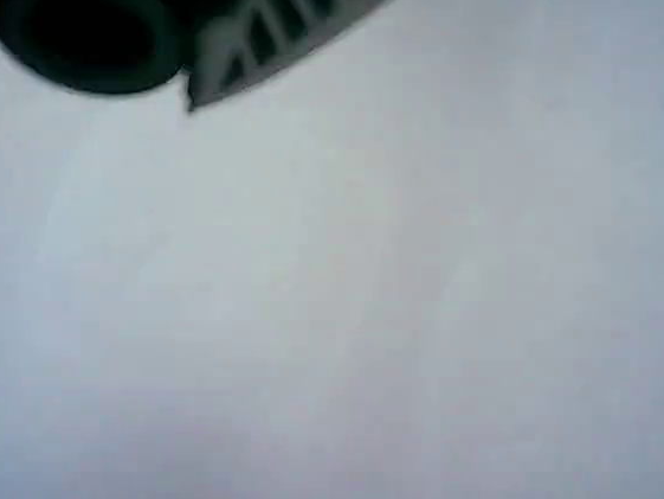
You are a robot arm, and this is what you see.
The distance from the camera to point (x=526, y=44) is 19.5 centimeters.
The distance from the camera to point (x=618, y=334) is 21.9 centimeters.
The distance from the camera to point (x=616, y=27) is 19.3 centimeters.
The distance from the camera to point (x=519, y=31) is 19.5 centimeters.
